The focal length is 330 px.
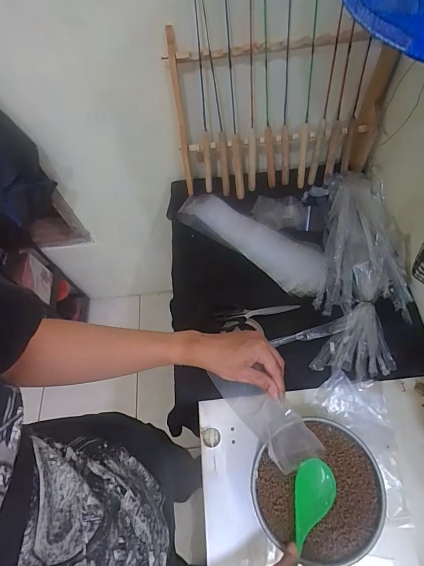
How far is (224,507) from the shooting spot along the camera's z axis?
0.599 metres

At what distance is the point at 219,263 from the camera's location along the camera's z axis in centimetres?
81.7

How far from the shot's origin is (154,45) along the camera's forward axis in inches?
24.16

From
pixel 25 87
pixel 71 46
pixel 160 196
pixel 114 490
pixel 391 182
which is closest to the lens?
pixel 114 490

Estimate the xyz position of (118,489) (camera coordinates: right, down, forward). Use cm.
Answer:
(-10.0, 22.0, 36.3)

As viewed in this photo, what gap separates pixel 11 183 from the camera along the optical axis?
2.570 feet

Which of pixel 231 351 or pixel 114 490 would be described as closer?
pixel 114 490

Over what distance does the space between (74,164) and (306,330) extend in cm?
72.6

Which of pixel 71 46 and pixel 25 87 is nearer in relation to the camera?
pixel 71 46

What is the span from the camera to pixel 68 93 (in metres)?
0.698

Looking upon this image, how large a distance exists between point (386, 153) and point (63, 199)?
88.6 centimetres

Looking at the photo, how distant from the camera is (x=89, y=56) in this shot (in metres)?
0.598

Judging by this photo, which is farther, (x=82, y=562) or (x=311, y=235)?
(x=311, y=235)

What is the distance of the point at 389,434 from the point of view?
23.87 inches

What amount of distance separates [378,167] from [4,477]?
3.006 feet

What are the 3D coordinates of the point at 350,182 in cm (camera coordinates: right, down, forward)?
(35.4, -25.6, 83.2)

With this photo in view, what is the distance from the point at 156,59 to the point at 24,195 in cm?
44.6

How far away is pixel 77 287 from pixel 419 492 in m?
1.297

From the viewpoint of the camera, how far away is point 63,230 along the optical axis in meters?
1.150

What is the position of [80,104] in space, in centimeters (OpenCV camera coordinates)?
(-28.3, -38.5, 72.5)

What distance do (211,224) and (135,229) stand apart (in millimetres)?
397

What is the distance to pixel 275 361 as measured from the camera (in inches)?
18.66

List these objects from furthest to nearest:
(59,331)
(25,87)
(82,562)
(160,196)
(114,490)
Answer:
(160,196) > (25,87) > (59,331) > (114,490) > (82,562)
